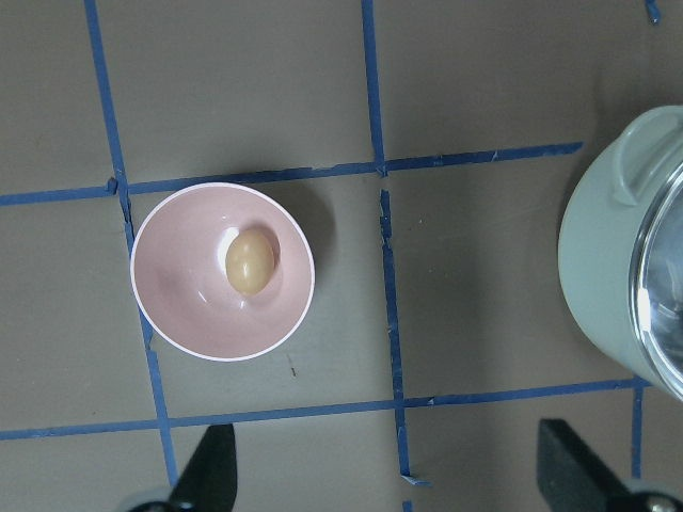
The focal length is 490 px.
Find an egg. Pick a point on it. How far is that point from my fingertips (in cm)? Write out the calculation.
Where the fingertips would meet: pixel (382, 434), depth ≈ 16.0 cm
Egg: pixel (250, 258), depth ≈ 42.9 cm
Forward = object depth - fingertip depth = 42.9 - 16.0 = 26.9 cm
Right of the fingertips ≈ -9.5 cm
Down from the fingertips ≈ -5.5 cm
Distance = sqrt(forward^2 + right^2 + down^2) = sqrt(26.9^2 + (-9.5)^2 + (-5.5)^2) = 29.1 cm
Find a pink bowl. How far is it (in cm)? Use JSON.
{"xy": [188, 301], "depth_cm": 44.9}
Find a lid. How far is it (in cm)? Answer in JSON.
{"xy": [663, 219], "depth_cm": 33.0}
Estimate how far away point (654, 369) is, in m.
0.34
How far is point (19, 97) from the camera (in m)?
0.44
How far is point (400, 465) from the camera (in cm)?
50.7
